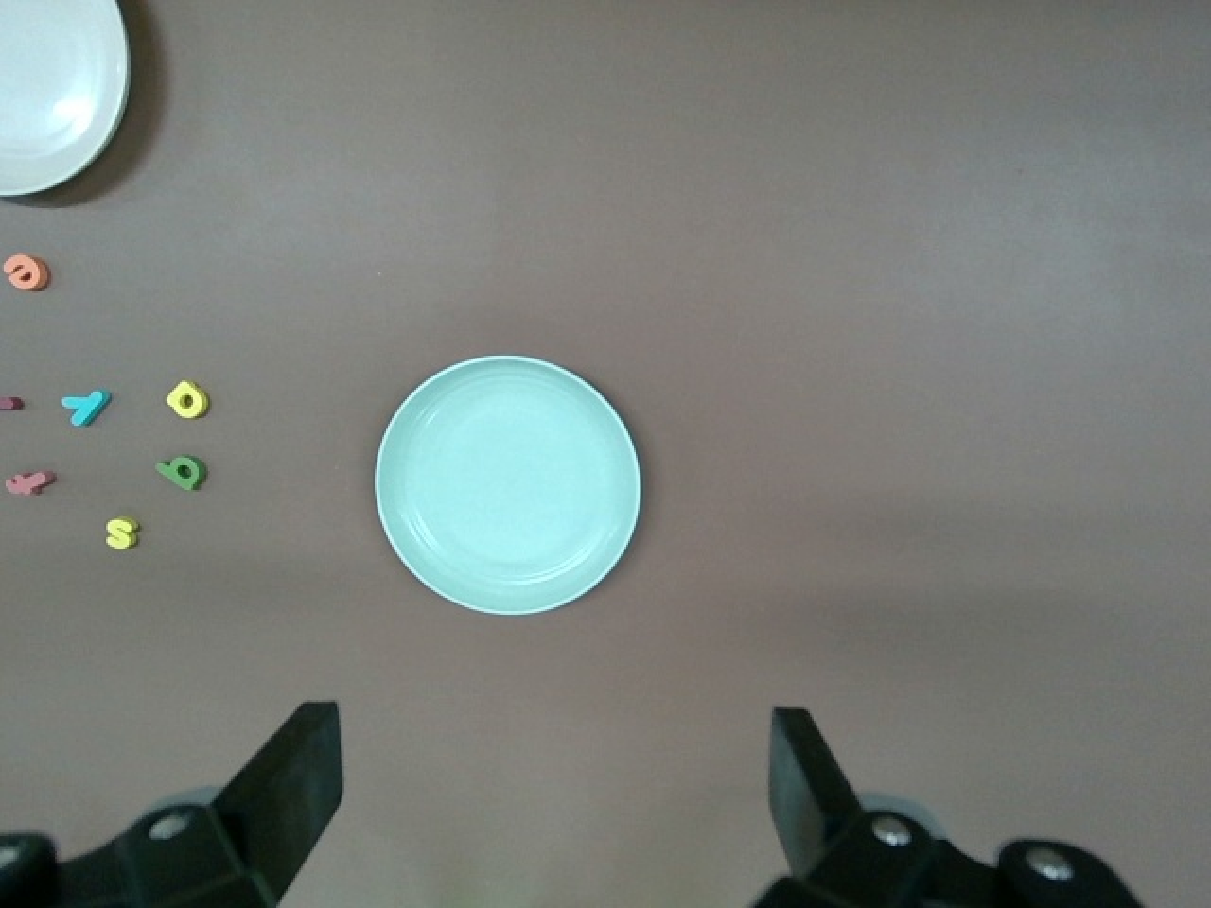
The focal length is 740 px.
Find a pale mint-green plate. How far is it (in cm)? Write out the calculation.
Location: (506, 473)
Opposite edges: (375, 485), (640, 485)
Span in pixels = 640 - 375 = 265 px
Physical span ≈ 20.0 cm
Depth = focal length · physical span / span in pixels = 740 · 20.0 / 265 = 55.8 cm
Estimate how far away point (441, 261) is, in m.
0.542
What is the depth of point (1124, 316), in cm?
53.3
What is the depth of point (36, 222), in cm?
54.7
